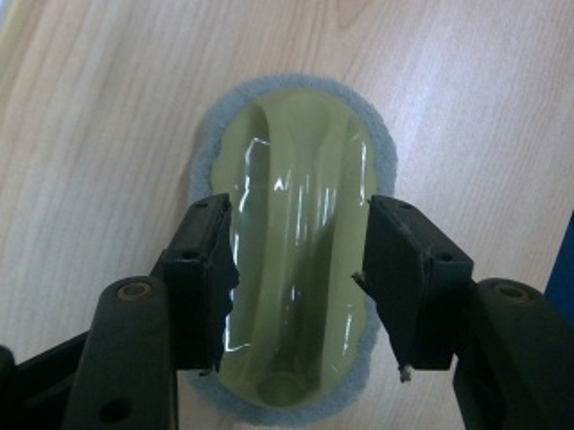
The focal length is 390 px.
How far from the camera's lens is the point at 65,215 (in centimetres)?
16.5

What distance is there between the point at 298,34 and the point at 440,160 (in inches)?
3.31

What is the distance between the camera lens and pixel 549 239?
0.180 metres

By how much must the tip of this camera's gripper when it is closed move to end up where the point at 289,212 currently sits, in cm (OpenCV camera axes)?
(-0.2, -0.8, 1.6)

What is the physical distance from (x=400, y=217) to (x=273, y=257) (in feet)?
0.165

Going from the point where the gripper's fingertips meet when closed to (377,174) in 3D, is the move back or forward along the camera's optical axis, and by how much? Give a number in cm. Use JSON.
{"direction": "forward", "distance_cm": 3.8}

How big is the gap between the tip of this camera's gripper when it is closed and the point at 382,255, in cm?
2.7

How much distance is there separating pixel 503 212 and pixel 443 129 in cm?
4.5

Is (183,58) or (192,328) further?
(183,58)

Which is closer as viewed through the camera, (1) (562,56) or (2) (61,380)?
(2) (61,380)

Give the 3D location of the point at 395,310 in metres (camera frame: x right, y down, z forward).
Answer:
(0.024, 0.021, 0.088)

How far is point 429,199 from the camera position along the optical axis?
176 mm

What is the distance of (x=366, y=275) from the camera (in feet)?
0.398

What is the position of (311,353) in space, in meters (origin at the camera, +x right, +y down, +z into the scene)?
(0.008, 0.047, 0.131)

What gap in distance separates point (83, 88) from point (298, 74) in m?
0.095

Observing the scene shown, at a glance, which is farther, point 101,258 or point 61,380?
point 101,258

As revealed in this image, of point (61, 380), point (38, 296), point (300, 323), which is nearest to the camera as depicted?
point (61, 380)

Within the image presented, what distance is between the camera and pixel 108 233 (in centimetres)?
16.6

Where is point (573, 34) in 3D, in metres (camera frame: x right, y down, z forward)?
(0.128, -0.081, 0.182)

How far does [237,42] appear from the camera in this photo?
17.1cm

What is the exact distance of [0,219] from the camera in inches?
6.40

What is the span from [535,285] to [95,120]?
0.208m

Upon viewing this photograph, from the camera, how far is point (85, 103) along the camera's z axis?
166mm

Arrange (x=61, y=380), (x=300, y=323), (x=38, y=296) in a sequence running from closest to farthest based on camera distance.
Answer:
(x=61, y=380)
(x=300, y=323)
(x=38, y=296)

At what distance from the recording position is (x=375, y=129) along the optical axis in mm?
153

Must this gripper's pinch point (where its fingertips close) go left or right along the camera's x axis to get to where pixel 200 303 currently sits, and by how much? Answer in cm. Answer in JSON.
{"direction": "left", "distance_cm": 2.0}

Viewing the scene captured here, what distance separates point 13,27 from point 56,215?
8.3cm
